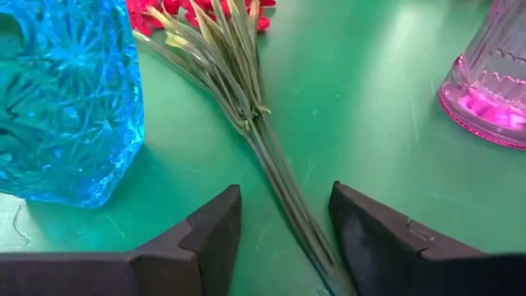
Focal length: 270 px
Prompt: would the pink vase at (482, 89) travel farther from the camera or closer to it on its way to the blue vase at (71, 118)?
Response: closer

Prompt: Answer right or left: where is the blue vase at (71, 118) relative to the pink vase at (482, 89) in the photo?
Response: left

Prompt: up or down in the image to move the gripper toward the blue vase at (71, 118)?
Response: up

